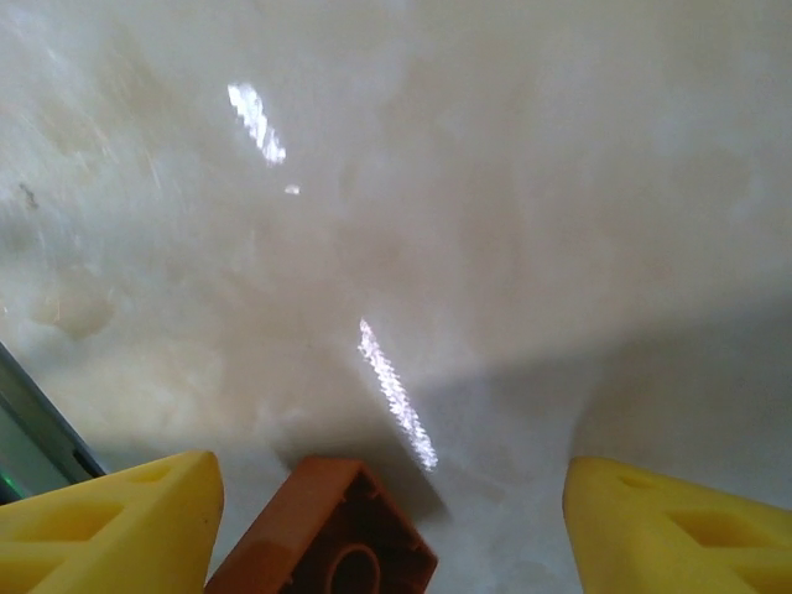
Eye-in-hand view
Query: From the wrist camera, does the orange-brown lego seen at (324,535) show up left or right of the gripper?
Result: To bring the tool in line with the orange-brown lego seen at (324,535), nudge it left.
